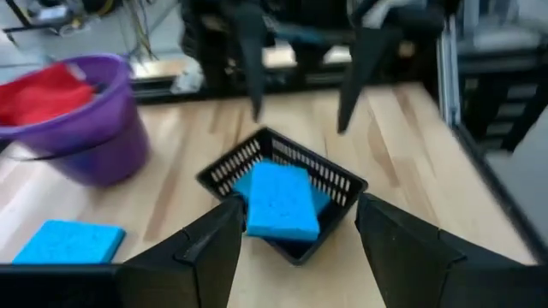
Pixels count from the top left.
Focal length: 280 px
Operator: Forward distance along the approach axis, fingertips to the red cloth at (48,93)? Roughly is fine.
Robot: 23 cm forward.
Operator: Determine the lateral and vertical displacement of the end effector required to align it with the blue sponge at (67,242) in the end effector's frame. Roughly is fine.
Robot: Shift 24 cm to the left and 14 cm down.
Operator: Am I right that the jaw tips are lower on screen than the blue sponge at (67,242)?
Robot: No.
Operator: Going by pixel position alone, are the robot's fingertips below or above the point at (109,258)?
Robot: The robot's fingertips appear above the point at (109,258) in the photo.
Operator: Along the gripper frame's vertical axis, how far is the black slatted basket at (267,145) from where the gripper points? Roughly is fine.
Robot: It's 5 cm down in the gripper's frame.
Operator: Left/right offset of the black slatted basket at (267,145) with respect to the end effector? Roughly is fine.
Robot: Just about 2 cm to the left.
